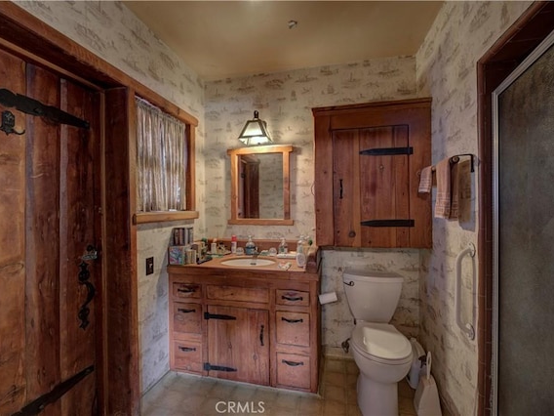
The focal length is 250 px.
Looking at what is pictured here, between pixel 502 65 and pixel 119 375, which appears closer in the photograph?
pixel 502 65

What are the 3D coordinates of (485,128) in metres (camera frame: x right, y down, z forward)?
(1.06, -0.40, 1.25)

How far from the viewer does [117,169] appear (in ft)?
5.41

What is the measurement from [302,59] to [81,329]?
267 cm

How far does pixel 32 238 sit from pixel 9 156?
0.42 metres

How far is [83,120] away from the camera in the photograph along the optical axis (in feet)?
5.12

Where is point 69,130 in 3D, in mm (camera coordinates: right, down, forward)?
(-1234, -462, 1482)

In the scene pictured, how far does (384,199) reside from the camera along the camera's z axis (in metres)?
1.95

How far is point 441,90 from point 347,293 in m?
1.67

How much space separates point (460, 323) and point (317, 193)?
1221 millimetres

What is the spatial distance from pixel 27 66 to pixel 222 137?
151 cm

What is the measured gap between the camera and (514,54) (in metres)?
1.13

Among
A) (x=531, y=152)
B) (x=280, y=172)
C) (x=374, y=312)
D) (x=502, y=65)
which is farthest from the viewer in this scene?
(x=280, y=172)

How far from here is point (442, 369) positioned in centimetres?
171

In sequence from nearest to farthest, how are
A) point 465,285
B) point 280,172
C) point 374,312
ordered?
point 465,285
point 374,312
point 280,172

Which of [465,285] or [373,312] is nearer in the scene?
[465,285]

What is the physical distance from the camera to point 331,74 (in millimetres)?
2361

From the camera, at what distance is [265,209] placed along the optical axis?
2.50m

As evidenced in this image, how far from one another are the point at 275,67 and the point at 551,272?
7.90 feet

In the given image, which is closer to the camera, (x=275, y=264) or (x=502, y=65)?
(x=502, y=65)

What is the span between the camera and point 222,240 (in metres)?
2.55

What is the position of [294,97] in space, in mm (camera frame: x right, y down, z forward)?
(169, -1089, 2437)

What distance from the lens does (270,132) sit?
8.18 feet
